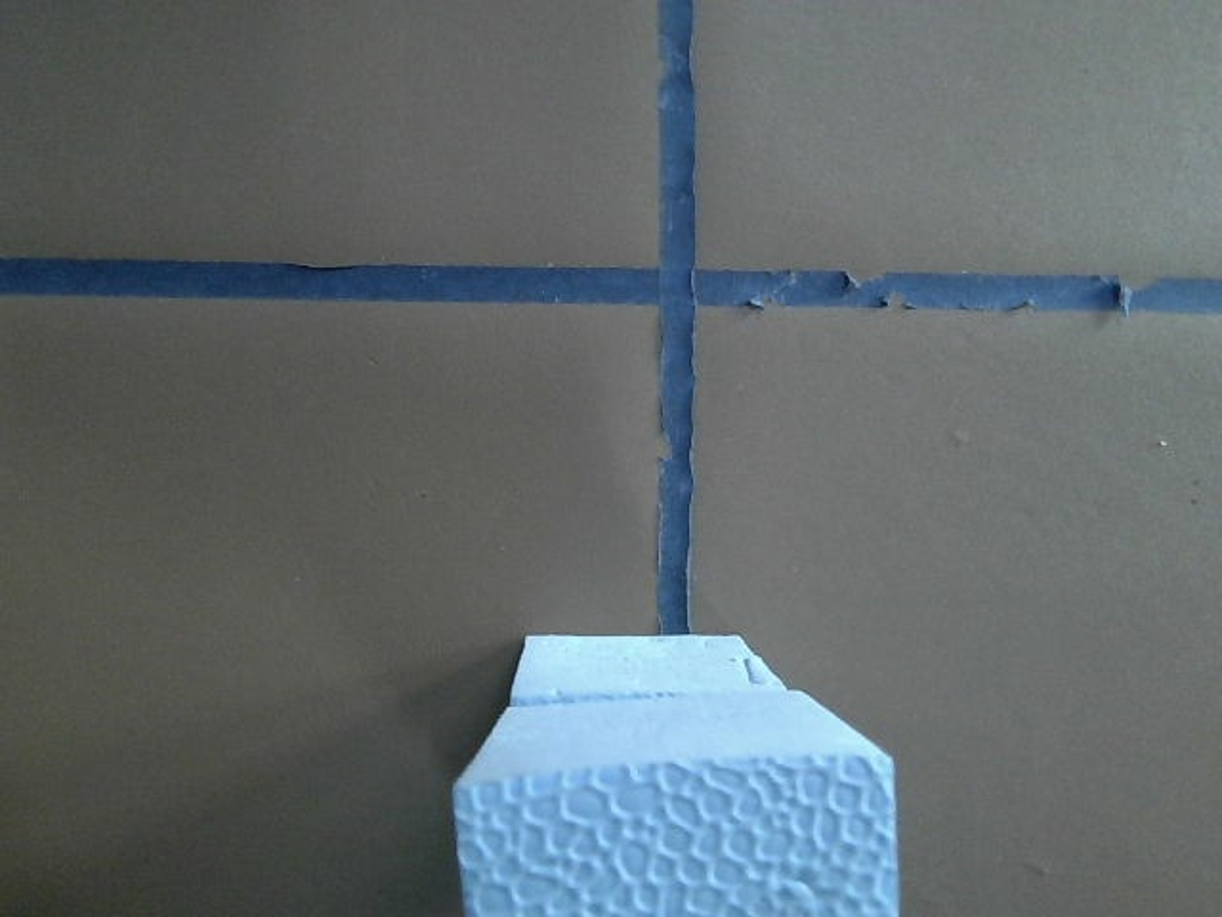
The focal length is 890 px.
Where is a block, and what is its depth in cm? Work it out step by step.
Pixel: (736, 803)
Edges: (455, 804), (892, 804)
Size in the image = 892 − 455 = 437 px
Actual size ≈ 6.6 cm
Depth = focal length × actual size ÷ size in the image = 890 × 6.6 ÷ 437 = 13.4 cm
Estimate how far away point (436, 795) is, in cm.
24.5
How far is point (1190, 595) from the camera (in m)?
0.256
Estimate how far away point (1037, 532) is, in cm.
25.2
